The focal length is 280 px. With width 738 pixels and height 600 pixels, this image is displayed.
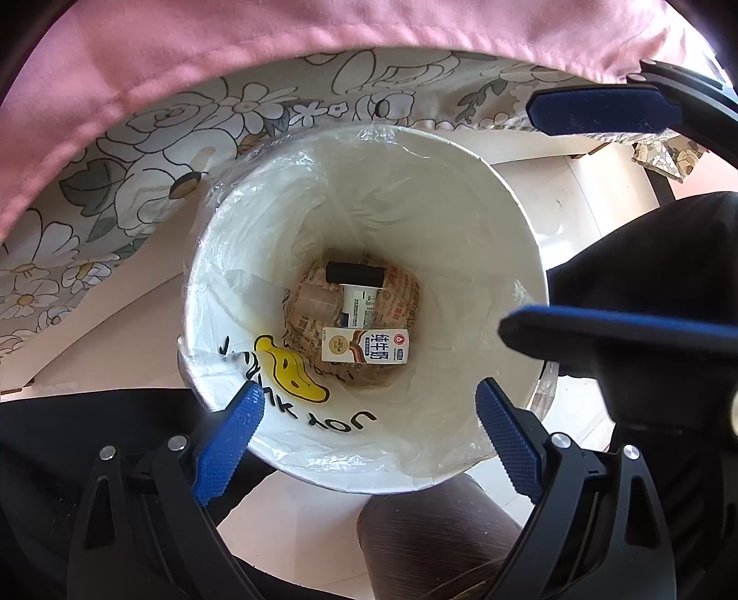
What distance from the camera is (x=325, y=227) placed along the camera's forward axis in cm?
29.5

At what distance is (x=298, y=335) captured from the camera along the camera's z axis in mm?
399

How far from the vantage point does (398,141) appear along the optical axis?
172 mm

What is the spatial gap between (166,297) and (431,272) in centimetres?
43.1

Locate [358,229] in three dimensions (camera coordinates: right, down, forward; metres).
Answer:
(-0.016, -0.093, 0.330)

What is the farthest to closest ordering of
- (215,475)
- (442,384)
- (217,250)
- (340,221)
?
(340,221) → (442,384) → (217,250) → (215,475)

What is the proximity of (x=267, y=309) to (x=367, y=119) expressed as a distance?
0.645 ft

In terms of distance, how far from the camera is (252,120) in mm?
128

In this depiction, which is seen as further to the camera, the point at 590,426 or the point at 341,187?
the point at 590,426

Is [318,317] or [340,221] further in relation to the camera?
[318,317]

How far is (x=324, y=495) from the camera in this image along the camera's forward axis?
426 millimetres

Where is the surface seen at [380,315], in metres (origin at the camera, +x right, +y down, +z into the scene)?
(0.012, 0.012, 0.422)

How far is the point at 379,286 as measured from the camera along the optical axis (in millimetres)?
418

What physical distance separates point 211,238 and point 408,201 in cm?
18.1

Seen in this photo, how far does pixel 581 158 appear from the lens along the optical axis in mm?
587

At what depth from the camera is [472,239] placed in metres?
0.23

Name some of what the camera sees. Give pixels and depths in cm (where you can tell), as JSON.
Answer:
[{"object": "black cylinder", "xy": [354, 273], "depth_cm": 41.0}, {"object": "floral sheet", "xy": [139, 153]}, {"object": "boxy milk carton", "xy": [365, 345], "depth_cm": 39.0}, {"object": "round white bin", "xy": [498, 222], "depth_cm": 19.8}, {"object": "crinkled clear liner", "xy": [240, 203]}]

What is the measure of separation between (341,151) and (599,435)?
857 mm
